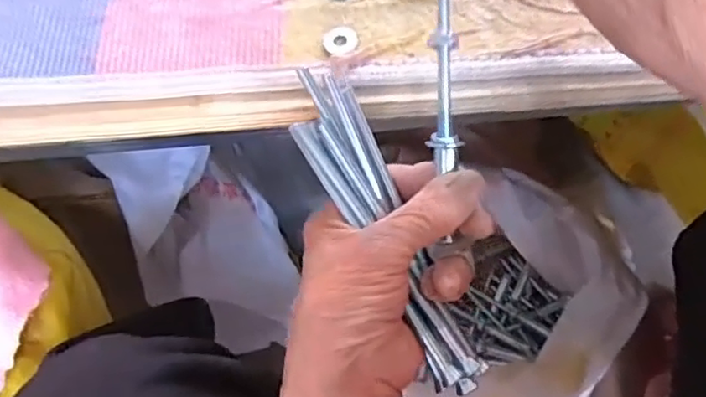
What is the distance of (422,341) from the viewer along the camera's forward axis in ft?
0.98

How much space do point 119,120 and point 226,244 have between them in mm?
248

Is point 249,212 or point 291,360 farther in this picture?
point 249,212

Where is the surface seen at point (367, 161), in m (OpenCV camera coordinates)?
(0.007, -0.018, 0.308)

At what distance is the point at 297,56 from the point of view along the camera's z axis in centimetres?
34.9

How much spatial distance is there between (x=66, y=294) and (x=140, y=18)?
181 millimetres

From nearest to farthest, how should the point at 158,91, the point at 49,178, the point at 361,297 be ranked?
the point at 361,297, the point at 158,91, the point at 49,178

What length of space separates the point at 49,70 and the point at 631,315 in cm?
52.6

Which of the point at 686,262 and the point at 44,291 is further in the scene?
the point at 686,262

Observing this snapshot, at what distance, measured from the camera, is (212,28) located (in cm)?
36.4

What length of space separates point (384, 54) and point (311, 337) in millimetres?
161

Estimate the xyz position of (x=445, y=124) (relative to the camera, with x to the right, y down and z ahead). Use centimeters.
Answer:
(4.5, -3.6, 29.9)

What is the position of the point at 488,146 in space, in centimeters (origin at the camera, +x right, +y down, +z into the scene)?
(16.8, -6.5, 77.1)

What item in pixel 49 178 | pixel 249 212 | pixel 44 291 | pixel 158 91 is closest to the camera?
pixel 158 91

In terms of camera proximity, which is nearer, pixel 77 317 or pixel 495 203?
pixel 77 317

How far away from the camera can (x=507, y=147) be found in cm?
77.3

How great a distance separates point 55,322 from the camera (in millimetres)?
410

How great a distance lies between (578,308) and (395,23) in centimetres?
37.5

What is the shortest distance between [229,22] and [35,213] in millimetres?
208

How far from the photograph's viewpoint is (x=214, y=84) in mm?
348

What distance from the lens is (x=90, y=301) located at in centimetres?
44.6

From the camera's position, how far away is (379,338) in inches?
10.99

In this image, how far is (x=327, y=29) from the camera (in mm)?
357
